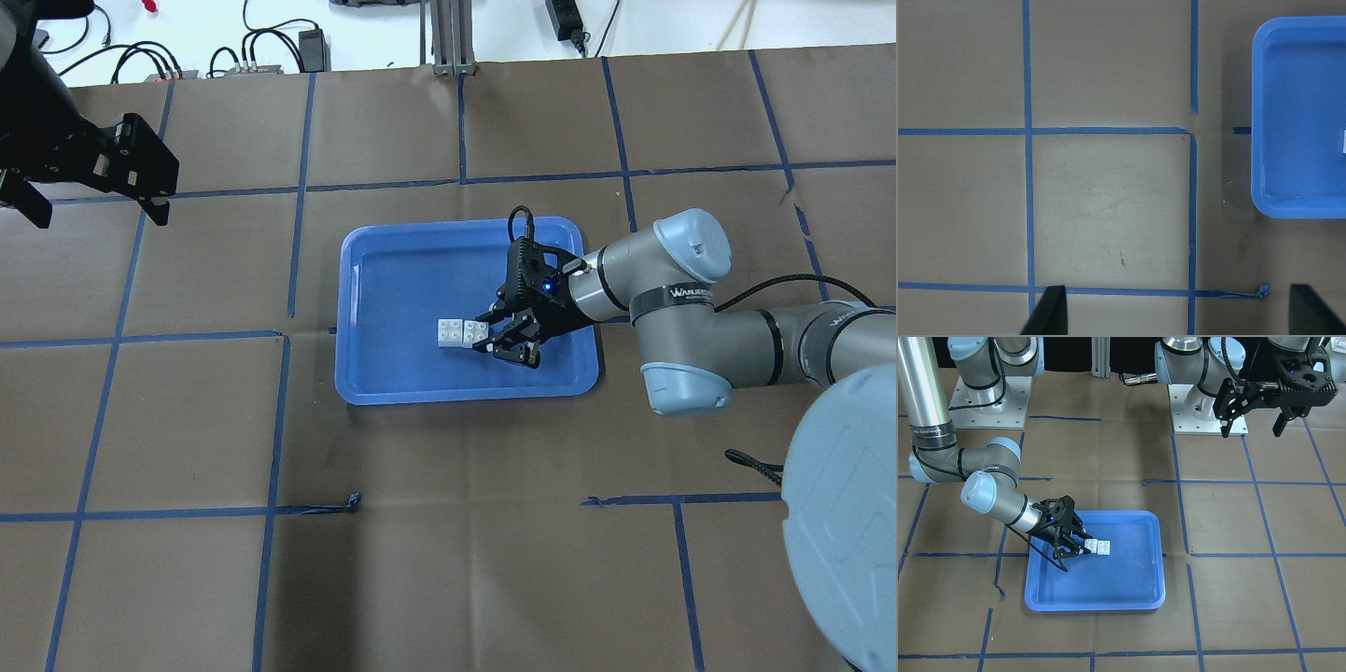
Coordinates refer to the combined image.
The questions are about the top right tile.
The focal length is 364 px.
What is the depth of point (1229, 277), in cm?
53.5
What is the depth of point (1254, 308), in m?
0.536
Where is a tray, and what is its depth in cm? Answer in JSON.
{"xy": [1323, 207], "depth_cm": 49.2}
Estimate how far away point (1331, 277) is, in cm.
52.6
